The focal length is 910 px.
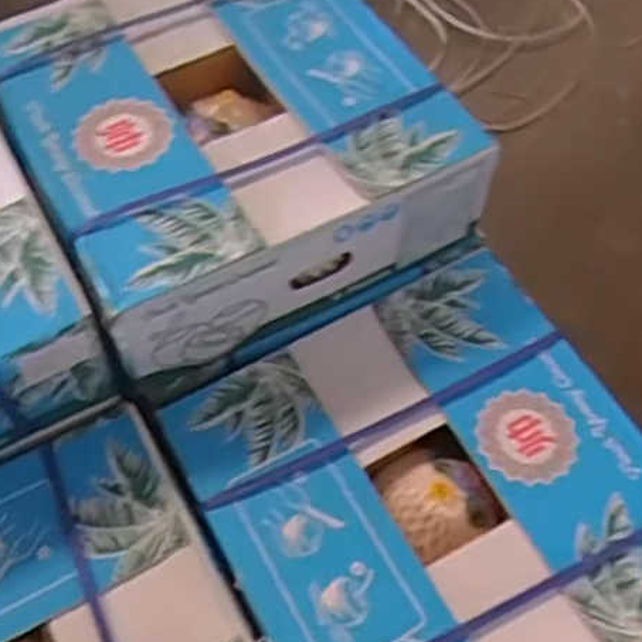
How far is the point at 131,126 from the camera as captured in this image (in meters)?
0.963

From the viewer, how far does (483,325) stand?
1047 millimetres

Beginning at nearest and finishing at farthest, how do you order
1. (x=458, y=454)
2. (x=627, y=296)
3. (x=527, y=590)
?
(x=527, y=590), (x=458, y=454), (x=627, y=296)

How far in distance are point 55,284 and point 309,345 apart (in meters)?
0.295

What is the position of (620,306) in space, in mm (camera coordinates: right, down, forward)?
(548, -27, 1694)

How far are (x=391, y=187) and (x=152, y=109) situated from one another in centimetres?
27.6

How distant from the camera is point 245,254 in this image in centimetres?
87.4

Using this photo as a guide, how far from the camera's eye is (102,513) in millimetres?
927

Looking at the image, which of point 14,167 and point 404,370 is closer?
point 14,167

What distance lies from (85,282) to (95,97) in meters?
0.236

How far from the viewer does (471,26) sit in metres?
1.808

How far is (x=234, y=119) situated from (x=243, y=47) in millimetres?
90

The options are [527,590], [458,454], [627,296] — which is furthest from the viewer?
[627,296]

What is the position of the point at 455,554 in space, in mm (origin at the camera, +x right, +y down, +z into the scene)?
(132, 230, 913)

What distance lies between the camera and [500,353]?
40.66 inches

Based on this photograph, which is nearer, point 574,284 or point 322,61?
point 322,61

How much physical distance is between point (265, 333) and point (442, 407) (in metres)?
0.214

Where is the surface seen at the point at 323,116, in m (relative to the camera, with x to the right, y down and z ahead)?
(0.003, -0.222, 0.979)

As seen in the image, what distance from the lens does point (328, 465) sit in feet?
3.144

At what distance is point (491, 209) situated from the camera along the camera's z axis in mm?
1732

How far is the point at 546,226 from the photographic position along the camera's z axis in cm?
175.4

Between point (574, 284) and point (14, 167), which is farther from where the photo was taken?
point (574, 284)

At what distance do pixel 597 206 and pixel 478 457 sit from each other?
94.8 cm
